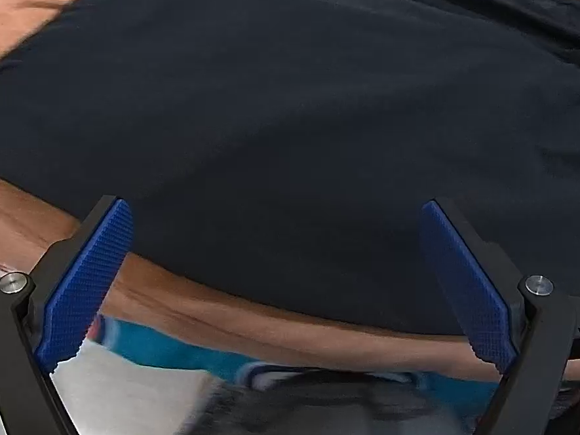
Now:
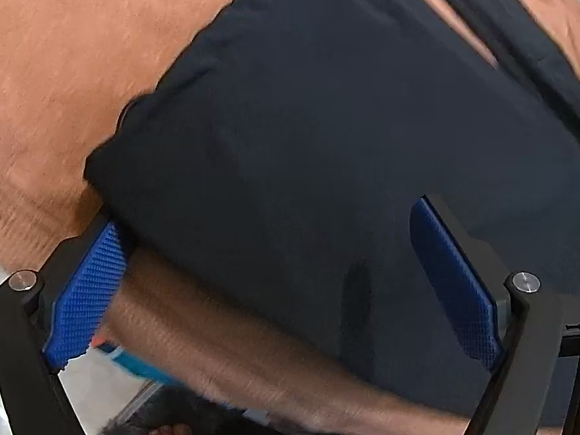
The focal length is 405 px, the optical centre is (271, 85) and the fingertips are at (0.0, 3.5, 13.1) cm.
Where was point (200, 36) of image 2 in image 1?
[23, 49]
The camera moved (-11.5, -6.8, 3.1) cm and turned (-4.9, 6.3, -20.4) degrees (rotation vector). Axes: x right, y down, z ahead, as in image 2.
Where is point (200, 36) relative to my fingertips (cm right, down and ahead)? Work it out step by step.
Match in image 1: (23, 49)
Lens distortion: too large to triangulate
Depth by eye ≈ 14.4 cm
Right of the camera = (x − centre x) × depth / focal length = (200 − 271) × 14.4 / 405 = -2.5 cm
Down from the camera = (y − centre y) × depth / focal length = (36 − 85) × 14.4 / 405 = -1.7 cm
From the fingertips = (right, down, depth) − fingertips = (-2.5, -1.7, 14.4) − (0.0, 3.5, 13.1) = (-2.5, -5.2, 1.3) cm
Between the fingers? no
